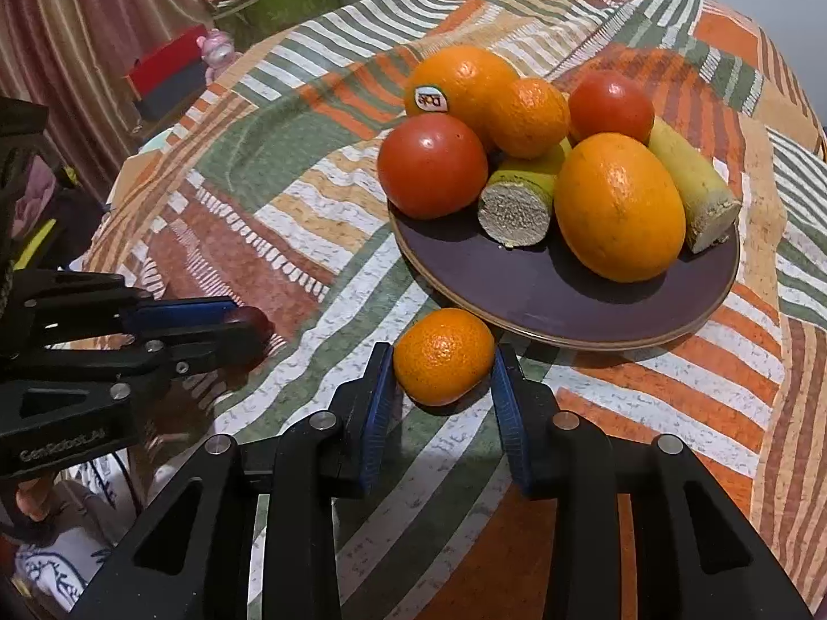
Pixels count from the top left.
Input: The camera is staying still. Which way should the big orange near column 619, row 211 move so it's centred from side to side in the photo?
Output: left
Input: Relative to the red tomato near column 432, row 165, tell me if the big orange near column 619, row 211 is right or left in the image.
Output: right
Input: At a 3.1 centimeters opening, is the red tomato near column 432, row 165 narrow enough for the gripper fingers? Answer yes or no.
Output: no
